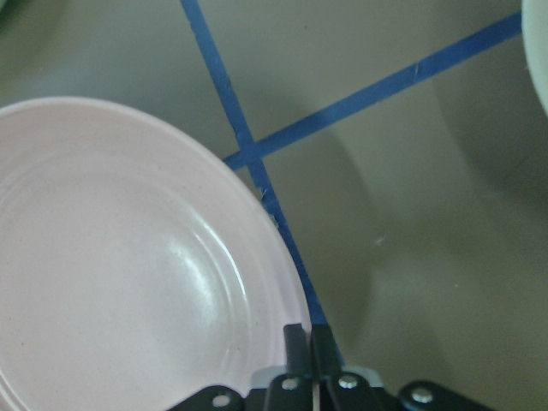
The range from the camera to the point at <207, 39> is 235 mm.
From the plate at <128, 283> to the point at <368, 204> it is 131 mm.
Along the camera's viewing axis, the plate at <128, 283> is 186 mm out.
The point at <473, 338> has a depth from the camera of 213 mm.
